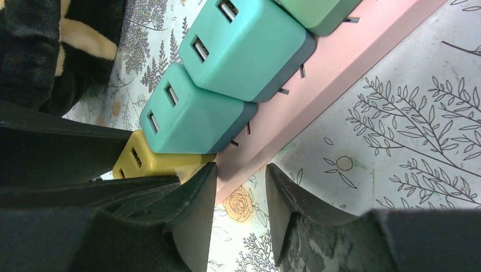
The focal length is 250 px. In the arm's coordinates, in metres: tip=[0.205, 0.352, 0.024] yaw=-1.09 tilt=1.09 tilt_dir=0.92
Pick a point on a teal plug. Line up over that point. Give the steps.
Teal plug: pixel (194, 118)
Spot straight below the gripper: (241, 168)
Offset right in the image ≈ 0.013 m (as if seen from straight overhead; perspective puts the point's pixel left of the landing spot)
Offset up in the image ≈ 0.025 m
Image right, in the arm's axes = (cos(yaw), sin(yaw)) = (cos(-1.09), sin(-1.09)) = (0.462, -0.887)
Image up, in the arm's axes = (-sin(yaw), cos(yaw)) = (0.887, 0.462)
Move = offset right × image right + offset up × image up = 0.013 × (0.462, -0.887) + 0.025 × (0.887, 0.462) = (0.028, 0.000) m
New position = tip + move = (0.205, 0.352) + (0.028, 0.000) = (0.233, 0.352) m
Length of the move = √(0.028² + 0.000²) = 0.028 m
Lined up to begin with (within 0.02 m)? 0.028 ≥ 0.02, so no
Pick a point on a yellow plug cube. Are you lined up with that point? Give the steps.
Yellow plug cube: pixel (140, 162)
Spot straight below the gripper: (241, 168)
Offset right in the image ≈ -0.026 m
Offset up in the image ≈ 0.004 m
Image right, in the arm's axes = (cos(yaw), sin(yaw)) = (cos(-1.09), sin(-1.09)) = (0.462, -0.887)
Image up, in the arm's axes = (-sin(yaw), cos(yaw)) = (0.887, 0.462)
Move = offset right × image right + offset up × image up = -0.026 × (0.462, -0.887) + 0.004 × (0.887, 0.462) = (-0.008, 0.025) m
New position = tip + move = (0.205, 0.352) + (-0.008, 0.025) = (0.197, 0.377) m
Length of the move = √((-0.008)² + 0.025²) = 0.026 m
Lined up (within 0.02 m)? 0.026 ≥ 0.02, so no
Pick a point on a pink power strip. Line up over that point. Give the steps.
Pink power strip: pixel (359, 42)
Spot straight below the gripper: (241, 168)
Offset right in the image ≈ 0.072 m
Offset up in the image ≈ 0.055 m
Image right, in the arm's axes = (cos(yaw), sin(yaw)) = (cos(-1.09), sin(-1.09)) = (0.462, -0.887)
Image up, in the arm's axes = (-sin(yaw), cos(yaw)) = (0.887, 0.462)
Move = offset right × image right + offset up × image up = 0.072 × (0.462, -0.887) + 0.055 × (0.887, 0.462) = (0.082, -0.038) m
New position = tip + move = (0.205, 0.352) + (0.082, -0.038) = (0.287, 0.314) m
Length of the move = √(0.082² + (-0.038)²) = 0.090 m
Lined up to begin with (within 0.02 m)? 0.090 ≥ 0.02, so no
